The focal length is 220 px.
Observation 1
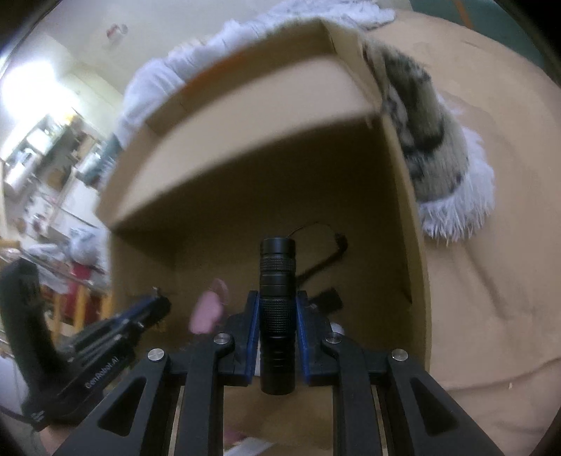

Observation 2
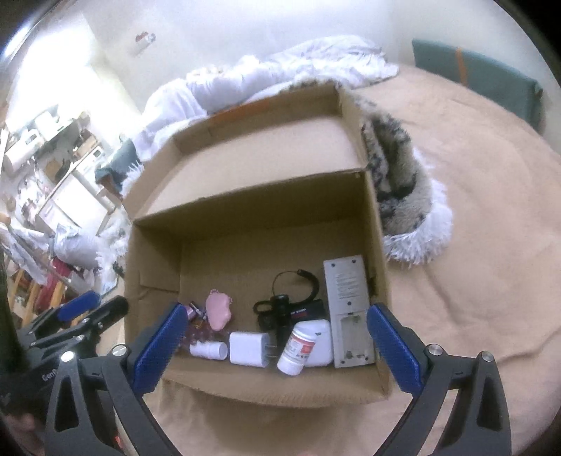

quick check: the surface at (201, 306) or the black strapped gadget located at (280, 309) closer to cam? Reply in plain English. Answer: The black strapped gadget located at (280, 309).
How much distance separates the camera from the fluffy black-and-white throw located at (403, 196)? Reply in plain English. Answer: I'd say 25.2 centimetres.
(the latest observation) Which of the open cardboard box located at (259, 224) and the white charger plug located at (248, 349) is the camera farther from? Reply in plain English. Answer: I'd go with the open cardboard box.
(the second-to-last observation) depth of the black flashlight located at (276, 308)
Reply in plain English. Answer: That's 10.8 centimetres.
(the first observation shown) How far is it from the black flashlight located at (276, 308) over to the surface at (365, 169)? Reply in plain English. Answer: Looks like 11.5 centimetres.
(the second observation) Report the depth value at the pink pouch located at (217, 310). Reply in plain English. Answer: Estimated at 25.4 centimetres.
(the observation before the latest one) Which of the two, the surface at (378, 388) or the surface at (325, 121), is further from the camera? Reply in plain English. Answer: The surface at (325, 121) is farther.
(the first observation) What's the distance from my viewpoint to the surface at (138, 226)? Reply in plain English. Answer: Around 20.0 centimetres.
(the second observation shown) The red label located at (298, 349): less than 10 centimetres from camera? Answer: No.
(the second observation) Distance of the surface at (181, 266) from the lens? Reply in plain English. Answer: I'd estimate 31.8 centimetres.
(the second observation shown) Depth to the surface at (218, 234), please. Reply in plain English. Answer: Its depth is about 29.7 centimetres.
